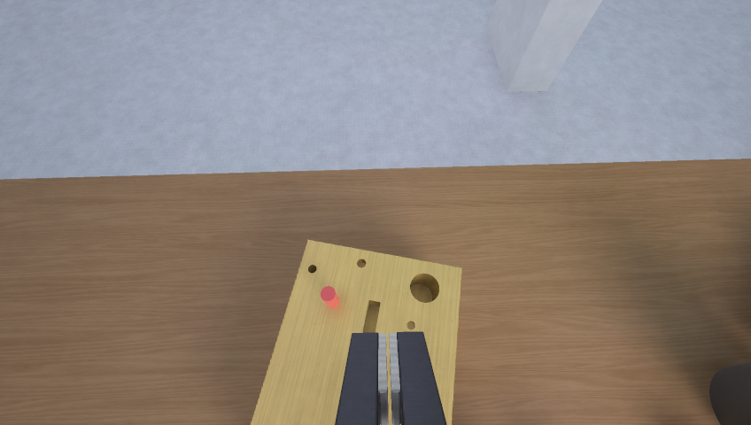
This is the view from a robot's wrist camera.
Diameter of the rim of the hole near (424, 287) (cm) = 2cm
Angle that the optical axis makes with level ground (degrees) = 63 deg
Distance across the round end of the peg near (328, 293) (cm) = 1cm
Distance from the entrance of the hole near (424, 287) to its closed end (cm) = 3cm
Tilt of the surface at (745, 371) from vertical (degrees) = 10 deg
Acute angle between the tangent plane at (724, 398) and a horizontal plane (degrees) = 80 deg
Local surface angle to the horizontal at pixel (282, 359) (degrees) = 0 deg
